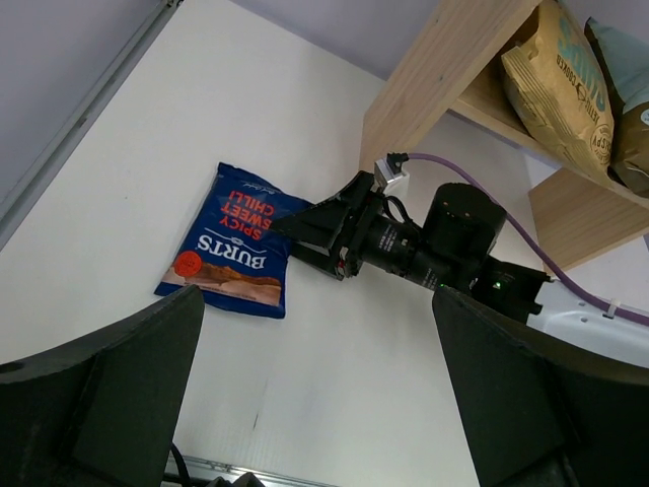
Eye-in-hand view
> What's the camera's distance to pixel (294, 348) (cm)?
45.0 centimeters from the camera.
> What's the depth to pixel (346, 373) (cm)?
It's roughly 46.2 centimeters from the lens.
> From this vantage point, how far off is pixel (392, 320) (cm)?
Roughly 52.4 centimeters.
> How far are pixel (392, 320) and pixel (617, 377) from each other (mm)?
466 millimeters or so.
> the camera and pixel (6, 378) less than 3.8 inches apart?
yes
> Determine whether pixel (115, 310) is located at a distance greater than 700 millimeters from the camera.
no
